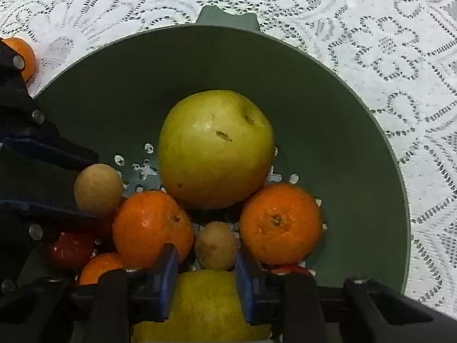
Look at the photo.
Does the right half of the photo contain more or less of the green bowl seen at (110, 103) than the left half?
[1] more [2] less
[2]
Swinging the camera to the left, is the green bowl seen at (110, 103) lost from view later or earlier than the middle of the current shot?
[1] earlier [2] later
[2]
